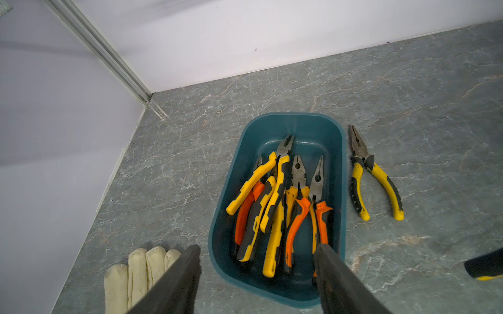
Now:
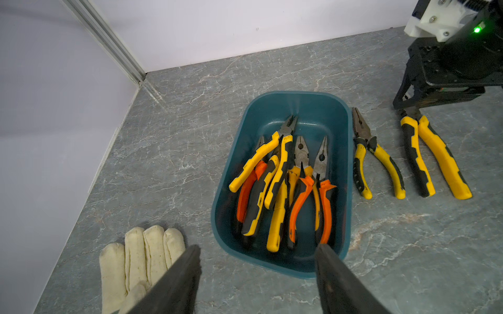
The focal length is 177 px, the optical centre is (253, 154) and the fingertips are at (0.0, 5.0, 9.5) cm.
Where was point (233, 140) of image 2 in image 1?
[232, 160]
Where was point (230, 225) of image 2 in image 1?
[228, 248]
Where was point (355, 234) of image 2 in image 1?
[354, 257]
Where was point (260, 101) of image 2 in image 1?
[258, 121]
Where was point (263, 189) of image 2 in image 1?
[259, 212]
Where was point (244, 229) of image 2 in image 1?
[239, 254]
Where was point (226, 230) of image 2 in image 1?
[224, 253]
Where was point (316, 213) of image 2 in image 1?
[313, 236]
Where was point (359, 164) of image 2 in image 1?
[356, 183]
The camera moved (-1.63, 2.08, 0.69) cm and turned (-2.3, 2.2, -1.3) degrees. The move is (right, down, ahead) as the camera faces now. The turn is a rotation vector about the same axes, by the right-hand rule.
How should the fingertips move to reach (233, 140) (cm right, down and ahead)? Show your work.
Same point in image 1: (232, 160)
Lens distortion: small, but non-square pixels can throw off triangulation
Depth ≈ 27.8 cm
Right of the camera = (x - centre x) · depth / focal length = (233 - 253) · 27.8 / 177 = -3.1 cm
Down from the camera = (y - centre y) · depth / focal length = (140 - 154) · 27.8 / 177 = -2.2 cm
From the fingertips = (right, down, depth) - fingertips = (-3.1, -2.2, 27.8) - (0.0, 5.0, 9.5) = (-3.1, -7.2, 18.3) cm
Would closing now pinch that exact spot? no
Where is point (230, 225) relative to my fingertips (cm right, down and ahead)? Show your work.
Same point in image 1: (228, 248)
Lens distortion: small, but non-square pixels can throw off triangulation
Depth ≈ 26.1 cm
Right of the camera ≈ -3.4 cm
Down from the camera ≈ 9.8 cm
From the fingertips = (right, down, depth) - fingertips = (-3.4, 9.8, 26.1) - (0.0, 5.0, 9.5) = (-3.4, 4.8, 16.6) cm
Would closing now pinch that exact spot? no
